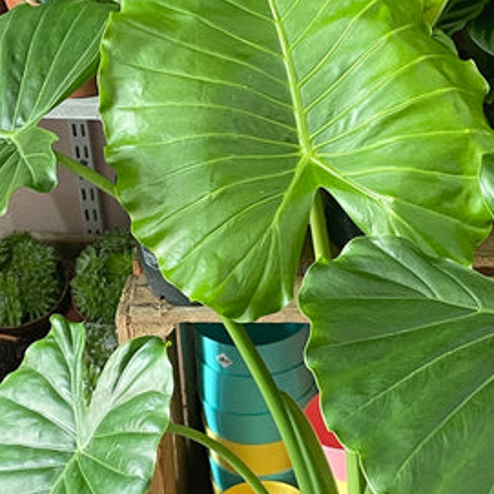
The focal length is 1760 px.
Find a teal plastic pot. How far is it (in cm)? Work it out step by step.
Location: (248, 403)
Edges: (203, 412), (316, 391)
Span in pixels = sqrt((316 - 203)^2 + (412 - 391)^2) = 115 px
Real span ≈ 11.8 cm
Depth = focal length * real span / span in pixels = 1760 * 11.8 / 115 = 180.6 cm
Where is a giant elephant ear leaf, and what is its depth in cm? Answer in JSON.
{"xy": [283, 97], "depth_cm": 136.2}
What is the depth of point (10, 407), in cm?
147.8
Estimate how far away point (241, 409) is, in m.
1.810
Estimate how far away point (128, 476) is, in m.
1.369
